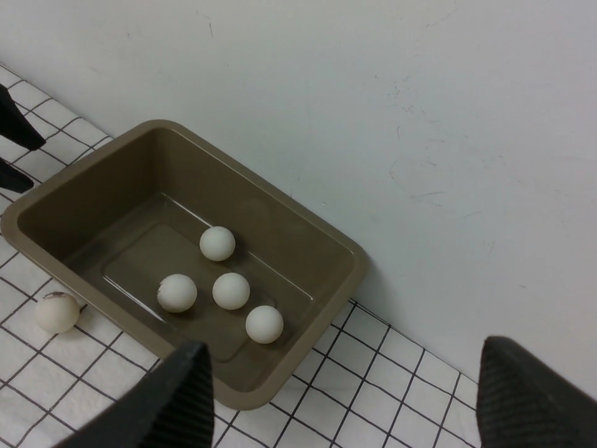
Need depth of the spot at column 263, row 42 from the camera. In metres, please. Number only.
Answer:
0.526
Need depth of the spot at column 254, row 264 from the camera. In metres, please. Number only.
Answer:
0.670
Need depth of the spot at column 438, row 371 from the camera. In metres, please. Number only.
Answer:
0.638
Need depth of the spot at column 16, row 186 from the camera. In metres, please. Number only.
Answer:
0.593
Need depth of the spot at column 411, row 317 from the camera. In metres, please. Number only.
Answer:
0.635
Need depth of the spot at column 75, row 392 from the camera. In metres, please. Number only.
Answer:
0.535
